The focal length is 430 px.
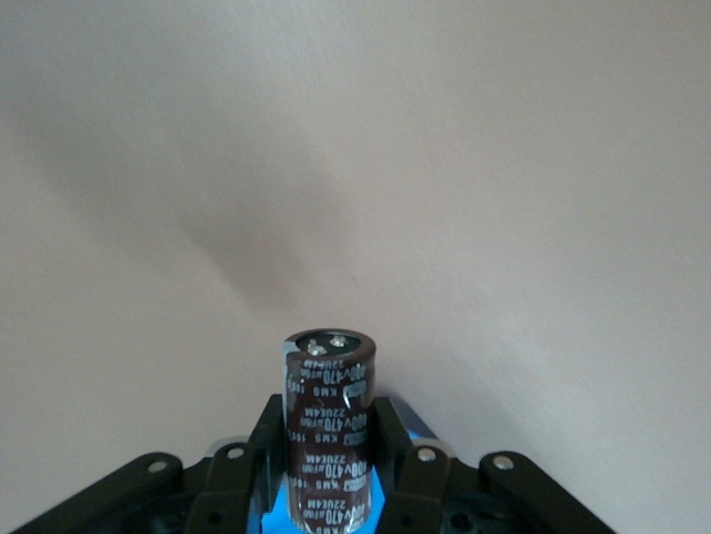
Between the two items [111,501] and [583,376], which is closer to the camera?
[111,501]

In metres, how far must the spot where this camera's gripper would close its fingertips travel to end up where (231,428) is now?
0.135

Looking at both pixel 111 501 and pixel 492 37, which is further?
pixel 492 37

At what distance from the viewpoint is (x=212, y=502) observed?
0.296ft

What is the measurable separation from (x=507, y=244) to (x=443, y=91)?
0.091 meters

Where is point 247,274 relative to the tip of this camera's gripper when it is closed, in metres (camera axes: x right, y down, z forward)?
(-0.054, -0.061, 0.085)

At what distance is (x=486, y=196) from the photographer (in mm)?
240

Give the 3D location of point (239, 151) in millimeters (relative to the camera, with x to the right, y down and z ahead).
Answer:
(-65, -65, 234)

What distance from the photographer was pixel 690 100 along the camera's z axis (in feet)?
0.753

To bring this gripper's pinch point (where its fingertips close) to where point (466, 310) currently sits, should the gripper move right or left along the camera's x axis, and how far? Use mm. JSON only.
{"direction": "right", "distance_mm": 74}

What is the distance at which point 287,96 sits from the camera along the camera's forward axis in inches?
8.96

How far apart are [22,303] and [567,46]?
0.337 metres

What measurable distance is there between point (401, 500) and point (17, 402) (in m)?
0.285

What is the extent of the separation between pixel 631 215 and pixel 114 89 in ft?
0.958

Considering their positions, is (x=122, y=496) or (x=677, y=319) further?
(x=677, y=319)

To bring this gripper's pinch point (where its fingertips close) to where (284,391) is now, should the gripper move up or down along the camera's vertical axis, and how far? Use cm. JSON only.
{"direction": "up", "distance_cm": 2.5}

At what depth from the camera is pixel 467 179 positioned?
23.8 cm

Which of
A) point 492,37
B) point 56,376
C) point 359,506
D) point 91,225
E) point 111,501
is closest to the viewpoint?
point 111,501

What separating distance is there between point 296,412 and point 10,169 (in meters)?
0.225

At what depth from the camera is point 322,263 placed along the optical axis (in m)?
0.248

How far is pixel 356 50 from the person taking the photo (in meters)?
0.223

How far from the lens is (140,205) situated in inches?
9.45

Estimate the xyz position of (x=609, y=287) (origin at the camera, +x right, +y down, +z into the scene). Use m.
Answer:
(0.148, 0.009, 0.253)

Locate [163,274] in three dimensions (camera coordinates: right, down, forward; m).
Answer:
(-0.113, 0.001, 0.249)

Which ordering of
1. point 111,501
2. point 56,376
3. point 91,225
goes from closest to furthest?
point 111,501 → point 91,225 → point 56,376

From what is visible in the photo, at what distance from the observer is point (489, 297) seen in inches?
9.98

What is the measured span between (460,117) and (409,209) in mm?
56
